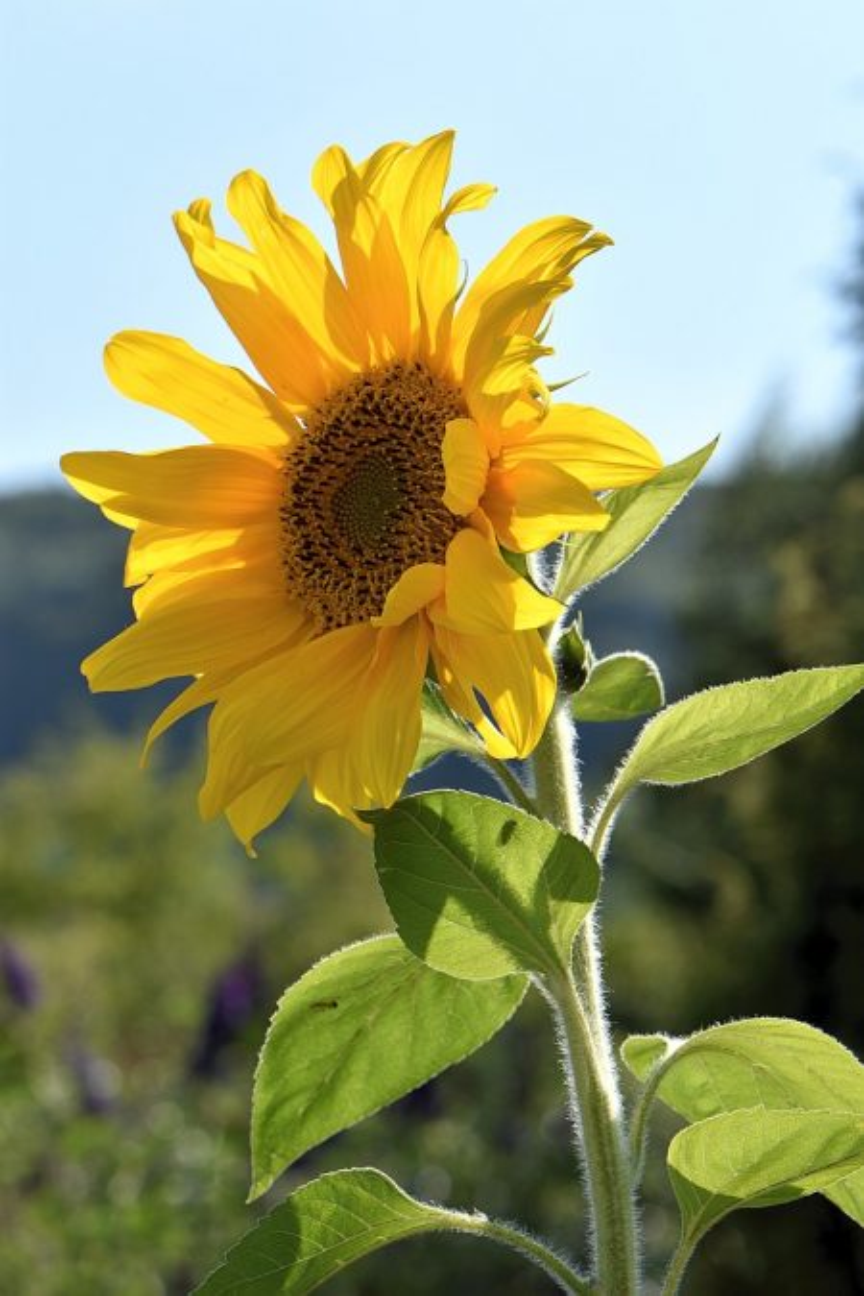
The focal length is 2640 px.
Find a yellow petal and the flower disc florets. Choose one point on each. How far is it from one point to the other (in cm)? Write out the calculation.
Yellow petal: at (179, 484), depth ~ 72.0 cm
Flower disc florets: at (367, 492), depth ~ 73.3 cm
Difference in the image plane ~ 5.1 cm
Depth difference = 73.3 - 72.0 = 1.3 cm
Distance = sqrt(difference in the image plane**2 + depth difference**2) = sqrt(5.1**2 + 1.3**2) = 5.3 cm
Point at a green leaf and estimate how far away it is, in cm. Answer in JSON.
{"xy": [361, 1045], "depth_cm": 69.7}
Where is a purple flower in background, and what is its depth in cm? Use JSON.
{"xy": [227, 1012], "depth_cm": 254.5}
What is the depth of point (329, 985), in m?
0.695
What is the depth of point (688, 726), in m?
0.678
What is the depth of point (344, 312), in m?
0.724
